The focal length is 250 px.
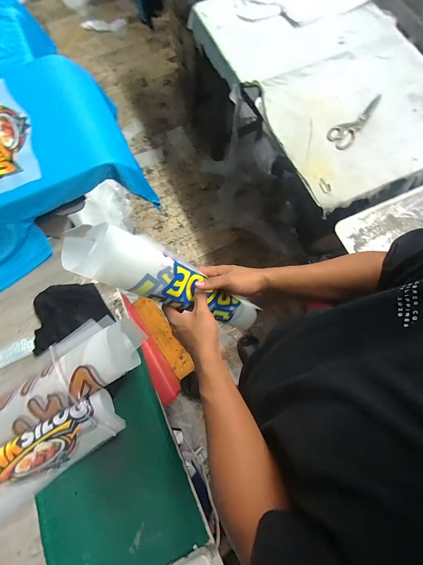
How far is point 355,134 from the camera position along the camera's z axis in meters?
0.738

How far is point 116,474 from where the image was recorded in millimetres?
548

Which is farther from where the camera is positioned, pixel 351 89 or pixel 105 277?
pixel 351 89

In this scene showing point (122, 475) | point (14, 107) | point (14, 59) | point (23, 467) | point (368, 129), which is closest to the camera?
point (23, 467)

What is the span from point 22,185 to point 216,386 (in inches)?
24.66

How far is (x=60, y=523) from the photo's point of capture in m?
0.512

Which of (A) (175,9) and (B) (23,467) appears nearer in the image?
(B) (23,467)

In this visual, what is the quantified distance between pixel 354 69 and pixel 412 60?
0.171 m

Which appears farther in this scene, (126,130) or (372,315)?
(126,130)

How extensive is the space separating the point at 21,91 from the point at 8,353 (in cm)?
66.9

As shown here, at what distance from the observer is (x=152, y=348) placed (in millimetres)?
832

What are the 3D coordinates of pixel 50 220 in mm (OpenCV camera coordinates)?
(-441, -168, 694)

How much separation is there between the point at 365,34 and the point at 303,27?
0.207 meters

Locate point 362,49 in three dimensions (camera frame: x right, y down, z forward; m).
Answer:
(0.488, -0.753, 0.820)

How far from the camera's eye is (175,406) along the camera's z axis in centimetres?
130.6

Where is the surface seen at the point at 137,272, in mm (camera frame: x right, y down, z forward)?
(-104, -14, 357)

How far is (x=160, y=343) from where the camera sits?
92.7 centimetres

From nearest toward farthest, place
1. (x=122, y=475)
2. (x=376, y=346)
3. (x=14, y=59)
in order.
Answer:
1. (x=376, y=346)
2. (x=122, y=475)
3. (x=14, y=59)

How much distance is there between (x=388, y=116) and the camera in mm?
755

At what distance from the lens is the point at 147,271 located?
0.362 meters

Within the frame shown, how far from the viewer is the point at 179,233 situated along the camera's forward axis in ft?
5.174

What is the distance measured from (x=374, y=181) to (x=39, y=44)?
121.5 centimetres

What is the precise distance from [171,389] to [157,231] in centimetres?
106.2
